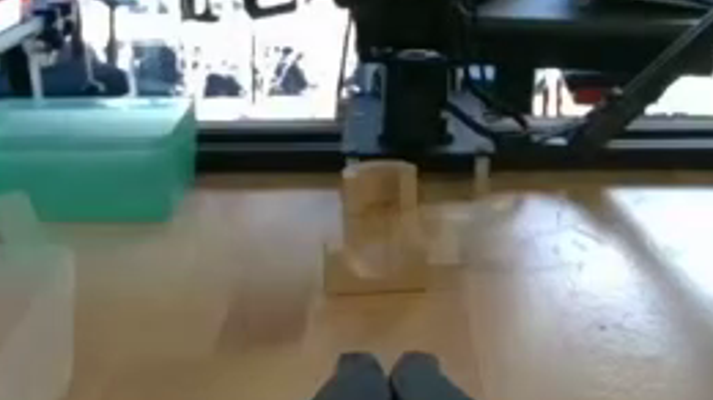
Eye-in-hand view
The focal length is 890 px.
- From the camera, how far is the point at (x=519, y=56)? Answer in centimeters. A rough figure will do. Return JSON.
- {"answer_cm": 105}
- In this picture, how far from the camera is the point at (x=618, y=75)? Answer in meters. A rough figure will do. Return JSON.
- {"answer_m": 1.03}
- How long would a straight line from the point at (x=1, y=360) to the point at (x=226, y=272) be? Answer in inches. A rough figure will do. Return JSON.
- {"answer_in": 9}
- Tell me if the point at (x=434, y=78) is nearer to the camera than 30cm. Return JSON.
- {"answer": false}
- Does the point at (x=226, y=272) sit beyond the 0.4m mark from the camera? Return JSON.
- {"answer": true}
